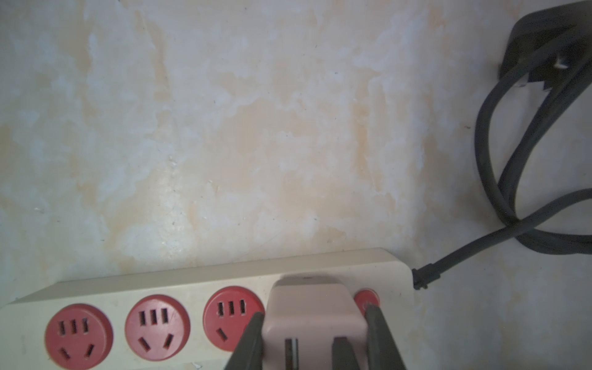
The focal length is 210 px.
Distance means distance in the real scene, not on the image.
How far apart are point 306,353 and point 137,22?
20.2 cm

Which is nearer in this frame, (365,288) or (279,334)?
(279,334)

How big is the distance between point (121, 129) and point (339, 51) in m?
0.156

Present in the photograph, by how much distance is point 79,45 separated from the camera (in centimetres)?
13.6

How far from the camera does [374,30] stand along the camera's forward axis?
0.139 metres

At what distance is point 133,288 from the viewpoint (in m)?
0.124

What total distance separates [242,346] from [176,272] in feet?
0.299

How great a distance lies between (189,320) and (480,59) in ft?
0.806

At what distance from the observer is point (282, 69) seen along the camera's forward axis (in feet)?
0.459

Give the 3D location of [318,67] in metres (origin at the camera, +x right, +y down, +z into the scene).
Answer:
(0.017, -0.082, 0.140)

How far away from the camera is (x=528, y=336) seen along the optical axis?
155mm

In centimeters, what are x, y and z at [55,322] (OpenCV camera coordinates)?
(-13.7, 6.6, 11.9)

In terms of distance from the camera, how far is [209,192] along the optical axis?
14.4 cm

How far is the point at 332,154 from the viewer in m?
0.144

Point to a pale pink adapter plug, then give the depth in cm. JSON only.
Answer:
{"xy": [312, 307], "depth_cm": 8.3}

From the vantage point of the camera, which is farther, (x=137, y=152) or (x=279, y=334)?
(x=137, y=152)

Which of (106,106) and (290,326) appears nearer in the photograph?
(290,326)

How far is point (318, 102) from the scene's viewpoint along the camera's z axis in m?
0.142
